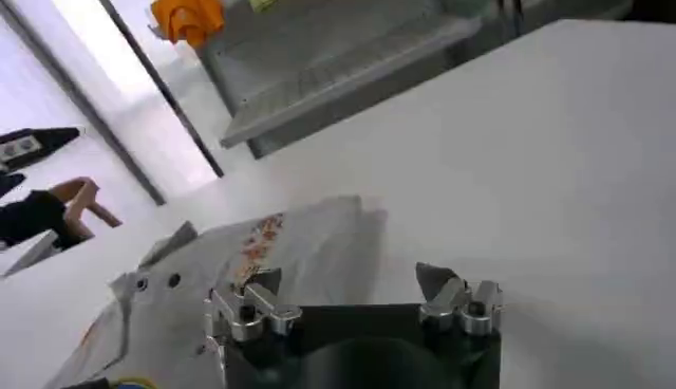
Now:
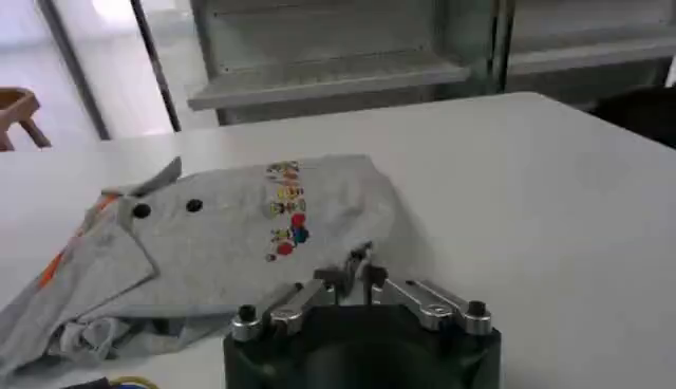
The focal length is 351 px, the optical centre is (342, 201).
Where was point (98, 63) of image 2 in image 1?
[132, 132]
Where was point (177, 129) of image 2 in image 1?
[219, 171]
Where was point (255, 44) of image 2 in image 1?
[262, 68]
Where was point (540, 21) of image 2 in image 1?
out of view
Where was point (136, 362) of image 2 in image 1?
out of view
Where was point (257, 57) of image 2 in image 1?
[268, 79]
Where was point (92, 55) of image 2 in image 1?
[125, 127]
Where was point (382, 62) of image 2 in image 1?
[389, 42]
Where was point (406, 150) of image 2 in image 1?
[448, 127]
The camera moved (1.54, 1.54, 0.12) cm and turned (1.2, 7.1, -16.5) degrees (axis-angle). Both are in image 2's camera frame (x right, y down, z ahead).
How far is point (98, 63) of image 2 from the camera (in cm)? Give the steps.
Match in image 1: (132, 132)
Lens distortion: small
Corrected for the turn = (132, 132) rotated by (-1.2, -7.1, 16.5) degrees = (101, 67)
Parallax in y = 67 - 63 = 4 px, too small to triangulate
Depth by eye: about 161.1 cm
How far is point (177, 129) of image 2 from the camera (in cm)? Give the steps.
Match in image 1: (219, 171)
Lens distortion: small
Corrected for the turn = (219, 171) rotated by (-1.2, -7.1, 16.5) degrees = (182, 135)
Parallax in y = 135 - 129 = 6 px, too small to triangulate
Depth by eye: about 104.7 cm
